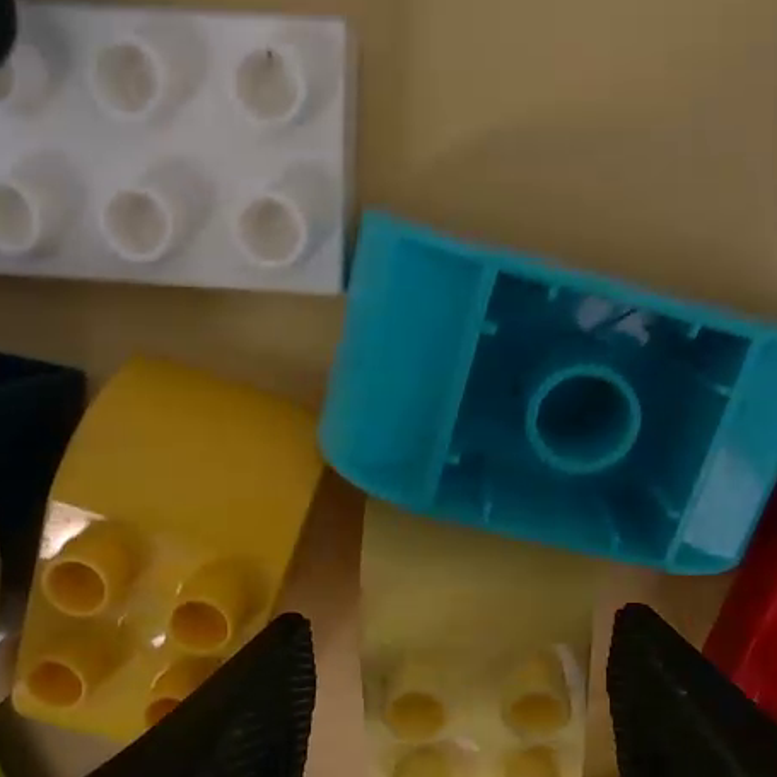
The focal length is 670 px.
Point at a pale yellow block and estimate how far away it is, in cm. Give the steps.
Position in the image: (479, 593)
Edge pixels: (363, 653), (588, 668)
Apparent size = √((588 - 363)² + (668 - 653)²) = 225 px
Actual size ≈ 2.8 cm
Distance from the camera = focal length × actual size / apparent size = 670 × 2.8 / 225 = 8.3 cm
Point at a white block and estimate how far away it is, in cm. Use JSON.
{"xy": [192, 159], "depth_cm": 8.2}
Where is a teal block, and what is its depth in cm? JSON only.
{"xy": [583, 417], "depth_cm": 8.4}
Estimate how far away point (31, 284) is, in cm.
9.8
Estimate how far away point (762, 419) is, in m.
0.08
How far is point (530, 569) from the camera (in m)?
0.08
